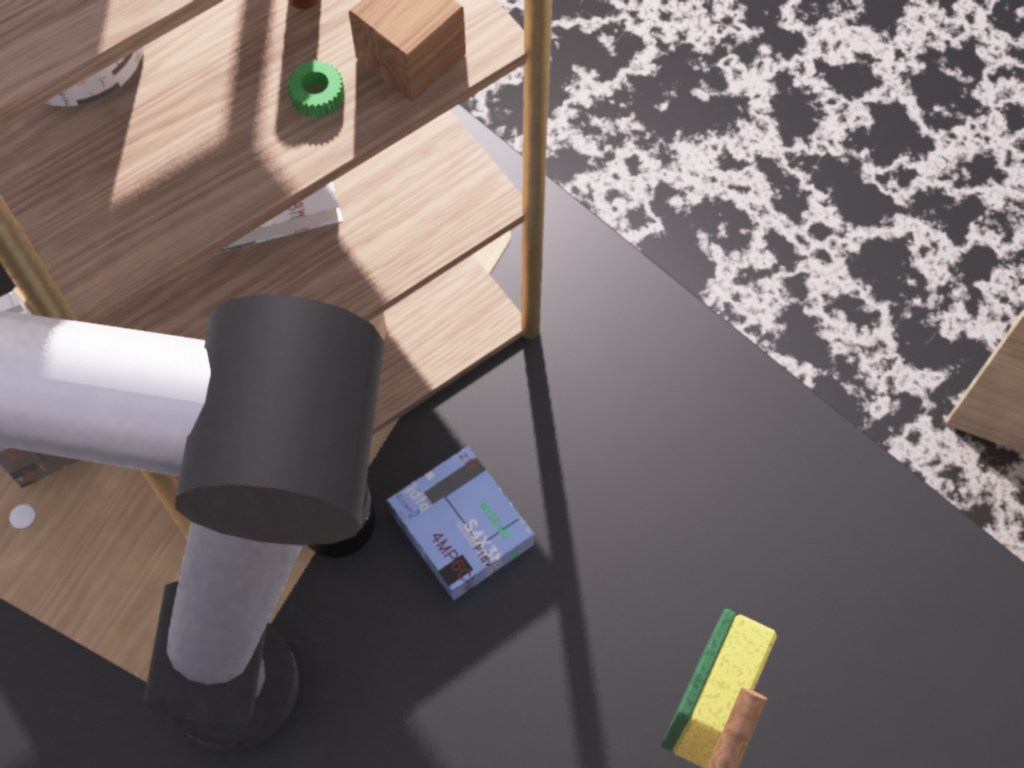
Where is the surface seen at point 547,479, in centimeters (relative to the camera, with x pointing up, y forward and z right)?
(-7.5, 118.5, 2.8)

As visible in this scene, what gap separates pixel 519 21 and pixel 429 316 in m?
1.240

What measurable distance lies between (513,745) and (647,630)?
0.133 metres

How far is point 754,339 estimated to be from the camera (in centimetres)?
213.5

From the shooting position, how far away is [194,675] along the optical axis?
96.1cm

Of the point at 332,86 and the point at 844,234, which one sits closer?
the point at 332,86

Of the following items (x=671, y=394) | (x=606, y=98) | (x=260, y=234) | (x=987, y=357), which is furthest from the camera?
(x=606, y=98)

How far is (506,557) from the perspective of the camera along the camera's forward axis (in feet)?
3.744

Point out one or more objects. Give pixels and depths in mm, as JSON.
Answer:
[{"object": "sponge", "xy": [718, 685], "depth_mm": 693}, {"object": "coin", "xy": [22, 516], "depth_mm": 1169}]

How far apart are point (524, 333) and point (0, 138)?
0.489m

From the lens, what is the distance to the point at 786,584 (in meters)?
1.151

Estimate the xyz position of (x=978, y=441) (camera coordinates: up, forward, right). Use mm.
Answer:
(-80, 2073, 645)

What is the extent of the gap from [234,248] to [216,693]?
0.990 ft

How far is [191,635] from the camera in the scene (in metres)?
0.874

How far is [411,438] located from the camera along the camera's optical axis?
1199mm

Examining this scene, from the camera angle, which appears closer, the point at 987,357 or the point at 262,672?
the point at 262,672

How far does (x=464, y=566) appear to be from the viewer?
3.697ft

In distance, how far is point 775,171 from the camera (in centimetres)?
224.5
